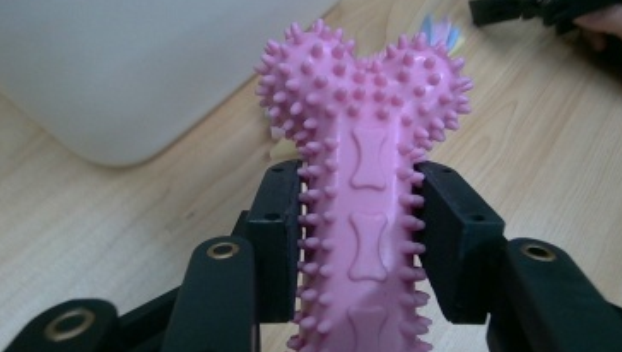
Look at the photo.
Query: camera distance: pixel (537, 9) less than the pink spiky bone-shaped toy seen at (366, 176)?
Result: No.
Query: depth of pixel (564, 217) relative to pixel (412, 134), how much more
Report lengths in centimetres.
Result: 16.4
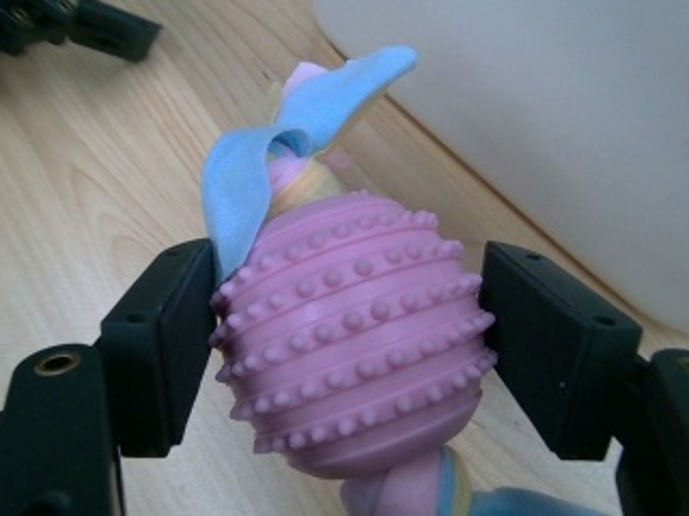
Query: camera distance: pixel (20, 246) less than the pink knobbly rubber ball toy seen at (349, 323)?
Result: No.
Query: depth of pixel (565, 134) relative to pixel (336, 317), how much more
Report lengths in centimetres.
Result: 8.8
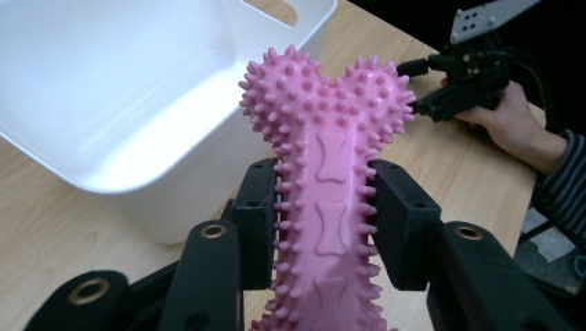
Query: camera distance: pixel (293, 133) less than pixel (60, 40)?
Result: Yes.
